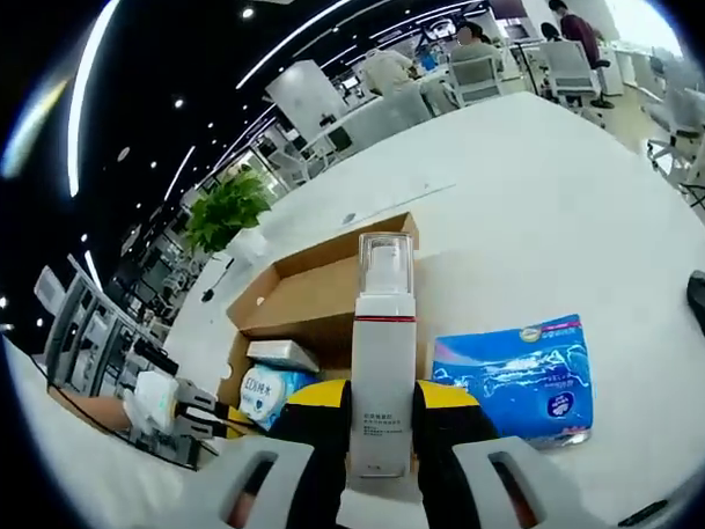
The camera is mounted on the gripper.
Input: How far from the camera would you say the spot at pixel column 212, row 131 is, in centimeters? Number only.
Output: 449.6
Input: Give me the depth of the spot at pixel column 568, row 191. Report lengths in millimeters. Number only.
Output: 262
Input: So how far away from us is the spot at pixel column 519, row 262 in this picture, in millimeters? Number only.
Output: 260
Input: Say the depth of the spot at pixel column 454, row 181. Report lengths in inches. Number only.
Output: 18.3
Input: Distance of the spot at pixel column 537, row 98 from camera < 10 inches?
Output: No.
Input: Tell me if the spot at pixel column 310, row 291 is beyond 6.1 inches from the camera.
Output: Yes.
